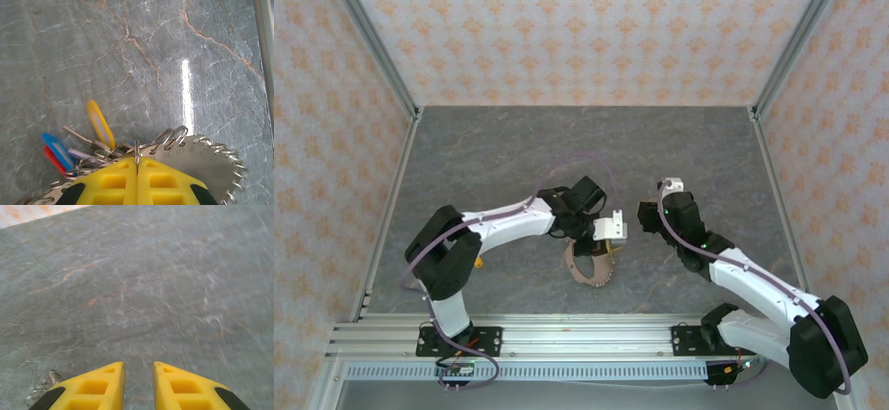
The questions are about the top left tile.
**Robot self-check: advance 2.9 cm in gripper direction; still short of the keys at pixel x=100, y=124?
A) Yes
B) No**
A) Yes

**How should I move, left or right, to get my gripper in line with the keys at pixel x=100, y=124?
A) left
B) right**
A) left

